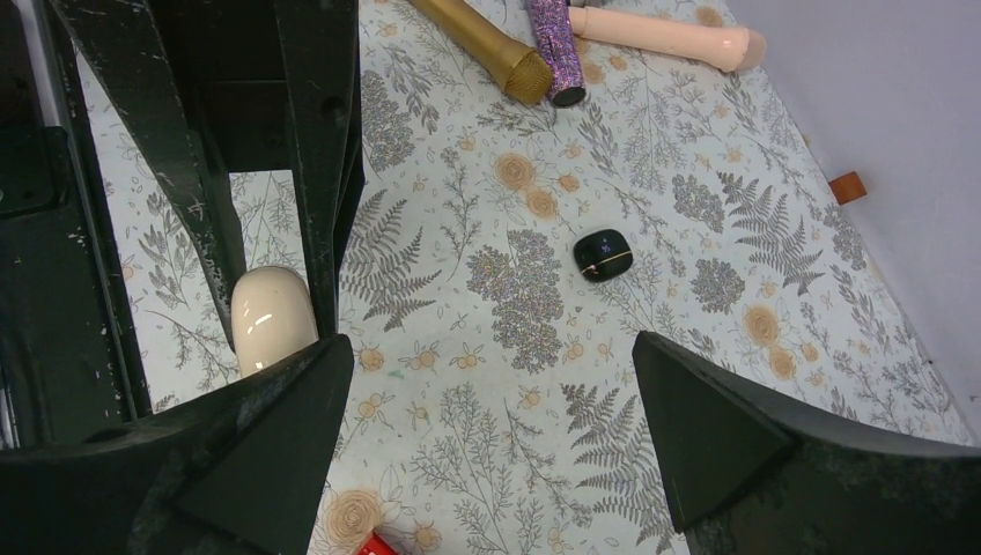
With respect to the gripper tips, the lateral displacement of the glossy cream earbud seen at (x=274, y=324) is 64 mm left.
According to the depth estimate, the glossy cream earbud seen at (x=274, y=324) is 147 mm from the camera.
